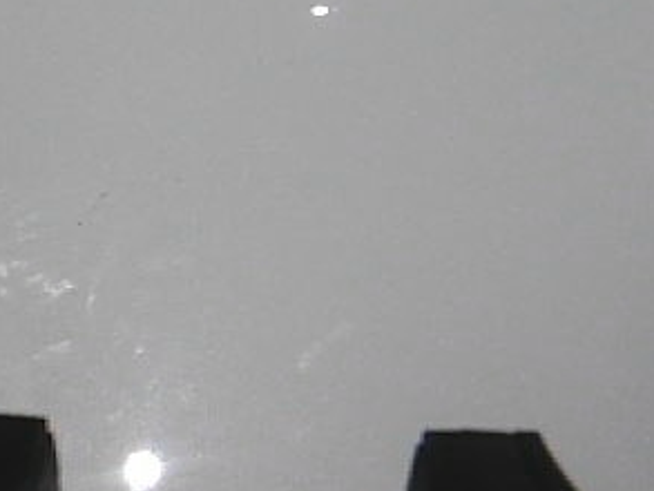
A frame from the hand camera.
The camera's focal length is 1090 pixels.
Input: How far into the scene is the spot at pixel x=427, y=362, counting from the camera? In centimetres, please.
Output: I'd estimate 38.9cm.
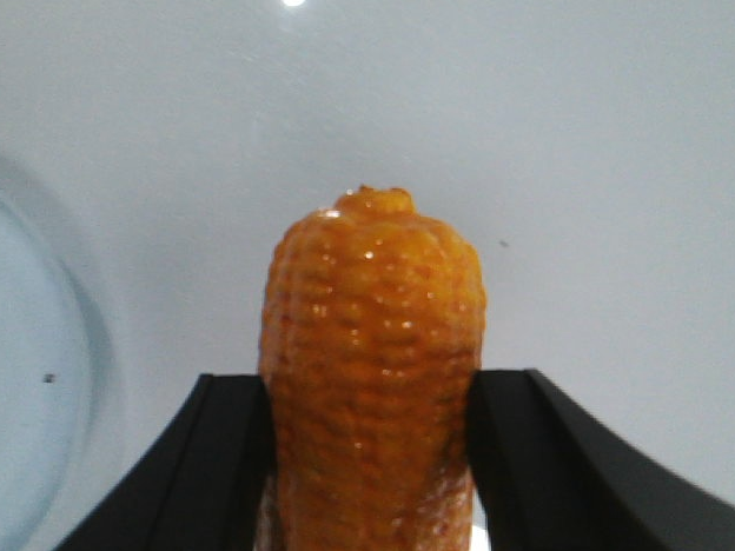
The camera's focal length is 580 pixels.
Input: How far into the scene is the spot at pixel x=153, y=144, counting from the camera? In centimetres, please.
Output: I'd estimate 23.8cm.
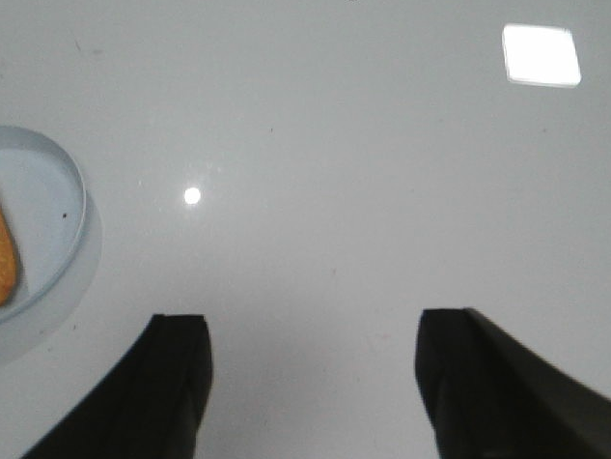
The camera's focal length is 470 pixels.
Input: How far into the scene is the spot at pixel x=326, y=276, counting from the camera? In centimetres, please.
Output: I'd estimate 38.2cm.
